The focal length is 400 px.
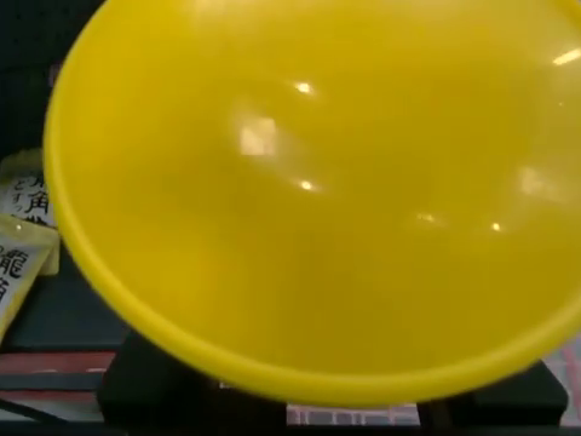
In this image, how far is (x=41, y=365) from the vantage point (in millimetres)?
486

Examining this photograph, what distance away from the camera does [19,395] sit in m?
0.859

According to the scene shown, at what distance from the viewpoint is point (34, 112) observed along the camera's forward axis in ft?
1.652

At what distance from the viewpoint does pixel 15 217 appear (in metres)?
0.529

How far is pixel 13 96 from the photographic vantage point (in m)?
0.475

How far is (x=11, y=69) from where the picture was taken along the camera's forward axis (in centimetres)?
43.5

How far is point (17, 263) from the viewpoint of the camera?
49.6 cm

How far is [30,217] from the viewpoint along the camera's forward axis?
0.527 metres

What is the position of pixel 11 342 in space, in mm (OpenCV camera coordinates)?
(-350, 156, 481)

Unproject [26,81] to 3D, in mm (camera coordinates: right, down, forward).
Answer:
(-312, -161, 453)

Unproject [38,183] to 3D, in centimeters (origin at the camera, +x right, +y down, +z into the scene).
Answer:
(-35.6, -4.9, 54.3)

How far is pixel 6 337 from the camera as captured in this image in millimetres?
483
